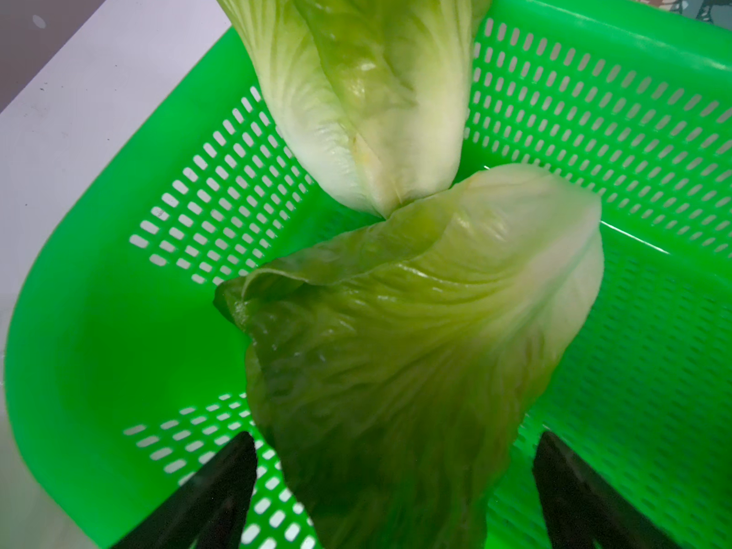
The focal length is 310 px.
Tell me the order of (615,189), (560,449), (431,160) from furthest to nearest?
(615,189) → (431,160) → (560,449)

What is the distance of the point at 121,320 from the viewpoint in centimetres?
13.7

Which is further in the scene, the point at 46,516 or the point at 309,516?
the point at 46,516

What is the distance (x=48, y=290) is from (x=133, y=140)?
0.06m

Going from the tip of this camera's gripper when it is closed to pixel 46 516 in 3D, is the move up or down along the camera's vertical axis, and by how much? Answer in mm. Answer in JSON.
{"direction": "down", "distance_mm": 83}

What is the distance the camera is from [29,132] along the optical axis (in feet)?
0.98

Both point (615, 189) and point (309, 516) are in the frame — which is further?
point (615, 189)

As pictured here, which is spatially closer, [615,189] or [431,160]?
[431,160]

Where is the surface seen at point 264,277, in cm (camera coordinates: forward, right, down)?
(10.8, -3.4, 0.1)

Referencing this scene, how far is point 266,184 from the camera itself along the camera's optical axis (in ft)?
0.62

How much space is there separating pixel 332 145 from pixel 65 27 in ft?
1.45

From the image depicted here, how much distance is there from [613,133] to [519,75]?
0.06 meters

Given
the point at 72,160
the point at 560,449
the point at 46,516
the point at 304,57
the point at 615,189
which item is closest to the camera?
the point at 560,449

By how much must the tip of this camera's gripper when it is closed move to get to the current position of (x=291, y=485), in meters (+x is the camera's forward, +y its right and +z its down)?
(-0.001, -0.031, 0.008)

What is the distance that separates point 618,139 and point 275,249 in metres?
0.21

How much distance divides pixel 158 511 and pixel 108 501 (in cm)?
6.5

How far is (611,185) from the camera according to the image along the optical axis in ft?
0.56

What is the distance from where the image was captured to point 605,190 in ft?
0.57

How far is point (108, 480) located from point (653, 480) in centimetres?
25.3

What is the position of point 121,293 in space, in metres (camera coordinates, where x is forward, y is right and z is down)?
(0.138, -0.101, 0.007)

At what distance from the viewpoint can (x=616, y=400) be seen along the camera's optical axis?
0.550 feet

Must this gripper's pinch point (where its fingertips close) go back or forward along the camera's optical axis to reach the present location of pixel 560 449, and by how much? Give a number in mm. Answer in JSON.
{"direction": "back", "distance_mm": 18}

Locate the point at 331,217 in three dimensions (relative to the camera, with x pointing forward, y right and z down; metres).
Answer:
(0.223, -0.024, -0.038)

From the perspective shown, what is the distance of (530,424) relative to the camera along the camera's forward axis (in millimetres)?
172

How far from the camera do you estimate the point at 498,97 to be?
0.17 meters

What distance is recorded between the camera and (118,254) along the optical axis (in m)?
0.14

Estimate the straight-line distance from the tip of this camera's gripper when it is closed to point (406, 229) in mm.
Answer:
71
